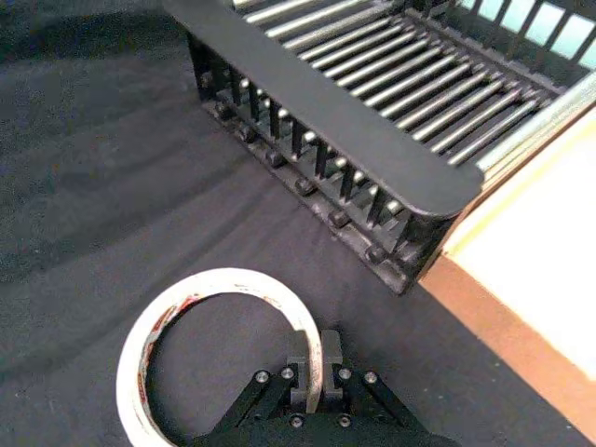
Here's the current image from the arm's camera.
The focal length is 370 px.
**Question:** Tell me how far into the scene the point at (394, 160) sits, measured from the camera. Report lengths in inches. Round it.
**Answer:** 6 inches

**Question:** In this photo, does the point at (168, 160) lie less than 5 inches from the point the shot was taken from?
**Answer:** nope

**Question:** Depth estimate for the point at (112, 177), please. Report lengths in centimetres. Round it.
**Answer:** 25 centimetres

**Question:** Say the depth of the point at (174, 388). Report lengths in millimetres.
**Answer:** 176 millimetres

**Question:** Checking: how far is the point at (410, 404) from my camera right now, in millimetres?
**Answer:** 175 millimetres

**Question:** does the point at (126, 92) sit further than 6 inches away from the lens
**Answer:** yep

